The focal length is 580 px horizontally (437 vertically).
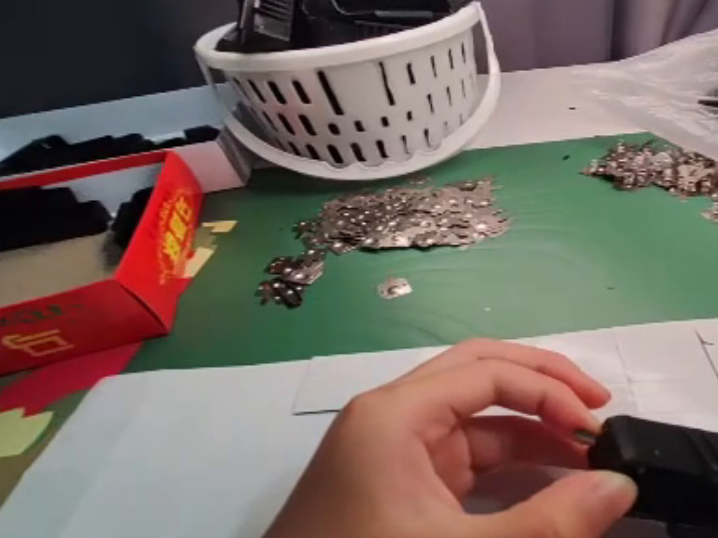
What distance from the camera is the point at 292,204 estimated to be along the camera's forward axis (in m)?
0.380

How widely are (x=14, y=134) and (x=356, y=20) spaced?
37.5 cm

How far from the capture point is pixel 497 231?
0.977 feet

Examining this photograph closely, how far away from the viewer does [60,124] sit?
54.4 cm

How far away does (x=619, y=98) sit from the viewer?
0.289 metres

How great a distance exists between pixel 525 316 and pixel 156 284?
171mm

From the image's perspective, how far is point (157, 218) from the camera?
1.067 feet

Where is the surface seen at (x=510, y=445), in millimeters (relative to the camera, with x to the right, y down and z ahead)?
(43, 64, 170)

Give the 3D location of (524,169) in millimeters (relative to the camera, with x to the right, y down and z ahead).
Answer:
(101, -80, 342)

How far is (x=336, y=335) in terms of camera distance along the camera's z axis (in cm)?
26.9

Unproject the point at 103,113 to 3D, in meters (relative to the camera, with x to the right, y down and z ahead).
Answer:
(-0.214, -0.179, 0.533)

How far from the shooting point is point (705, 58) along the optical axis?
0.925 feet

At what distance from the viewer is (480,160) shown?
368 millimetres

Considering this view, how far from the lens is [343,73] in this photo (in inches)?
12.08
